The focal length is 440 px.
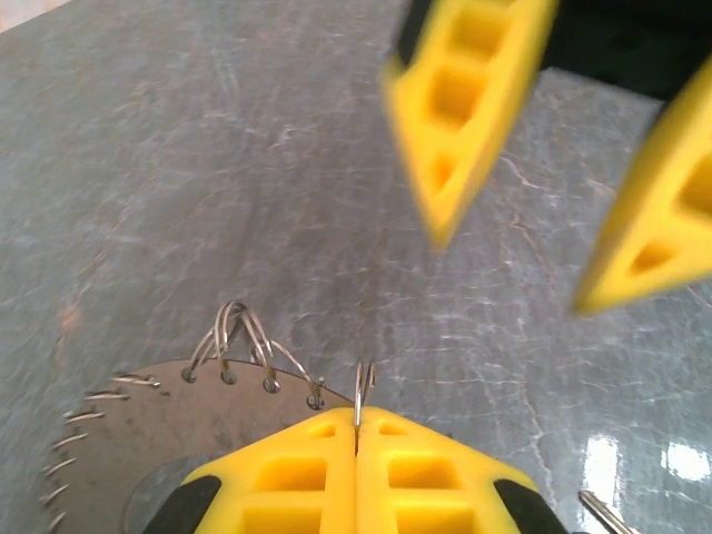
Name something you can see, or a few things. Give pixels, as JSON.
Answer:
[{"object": "keyring", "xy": [269, 382]}]

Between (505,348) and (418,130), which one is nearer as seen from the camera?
(418,130)

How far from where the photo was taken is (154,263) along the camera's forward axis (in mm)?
269

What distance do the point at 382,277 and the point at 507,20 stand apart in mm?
190

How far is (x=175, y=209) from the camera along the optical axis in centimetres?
29.9

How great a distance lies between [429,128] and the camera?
3.51 inches

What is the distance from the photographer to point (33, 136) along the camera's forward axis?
1.154ft

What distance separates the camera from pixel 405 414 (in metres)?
0.211

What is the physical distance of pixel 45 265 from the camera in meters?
0.267

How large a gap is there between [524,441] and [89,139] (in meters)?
0.375

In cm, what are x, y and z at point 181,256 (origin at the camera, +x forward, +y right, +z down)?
(27.3, -10.5, -0.7)

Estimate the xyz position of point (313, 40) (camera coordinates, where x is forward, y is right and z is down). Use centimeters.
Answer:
(46.5, -4.0, -24.3)

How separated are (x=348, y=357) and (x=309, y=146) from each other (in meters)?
0.187

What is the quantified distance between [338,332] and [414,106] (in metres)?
0.166

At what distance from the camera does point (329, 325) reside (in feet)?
0.797

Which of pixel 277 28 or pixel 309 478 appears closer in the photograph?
pixel 309 478

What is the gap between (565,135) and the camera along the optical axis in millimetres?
360
